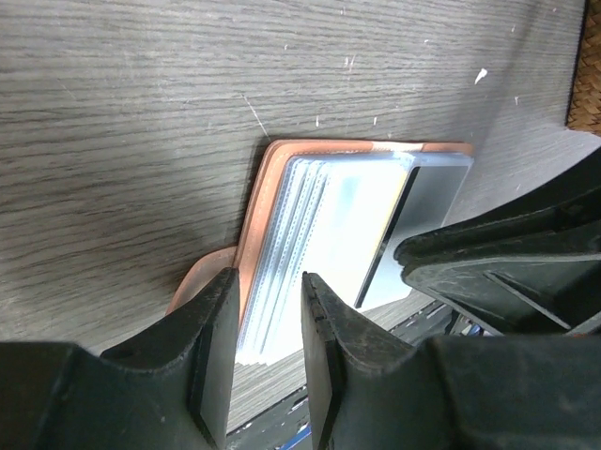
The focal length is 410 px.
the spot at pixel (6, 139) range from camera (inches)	3.2
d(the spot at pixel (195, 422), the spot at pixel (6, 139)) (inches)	2.7
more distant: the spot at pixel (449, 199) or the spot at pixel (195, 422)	spot at pixel (449, 199)
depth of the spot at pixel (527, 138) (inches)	12.3
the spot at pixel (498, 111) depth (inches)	9.8
